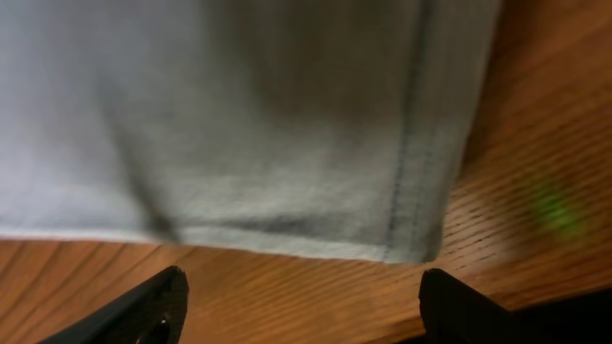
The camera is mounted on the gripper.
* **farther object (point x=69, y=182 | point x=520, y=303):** point x=520, y=303
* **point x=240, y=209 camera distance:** 10 centimeters
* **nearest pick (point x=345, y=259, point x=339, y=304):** point x=345, y=259
